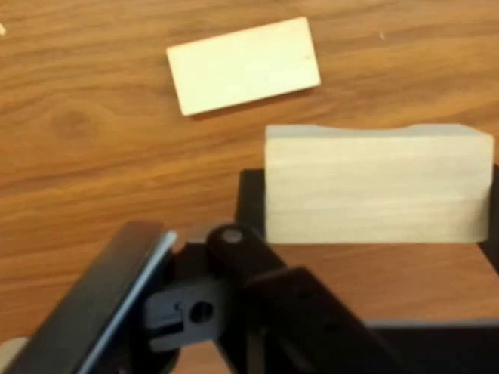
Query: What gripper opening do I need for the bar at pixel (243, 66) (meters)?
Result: The bar at pixel (243, 66): about 0.030m.
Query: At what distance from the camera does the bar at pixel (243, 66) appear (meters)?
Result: About 0.232m.
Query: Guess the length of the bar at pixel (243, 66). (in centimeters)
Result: Estimated 6.0cm.
